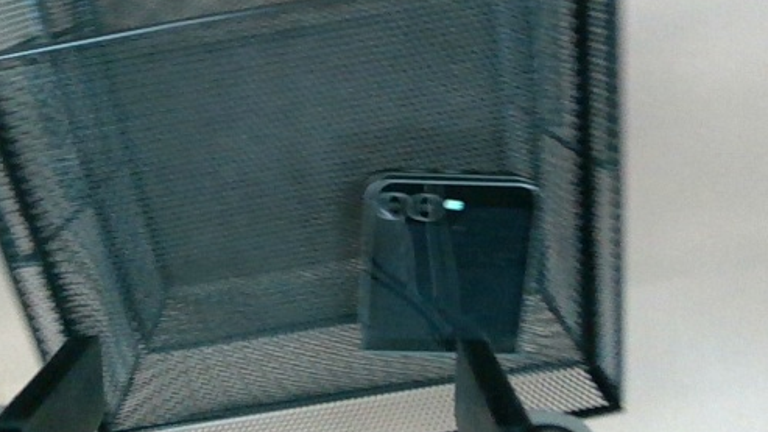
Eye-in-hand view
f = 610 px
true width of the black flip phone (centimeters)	7.1
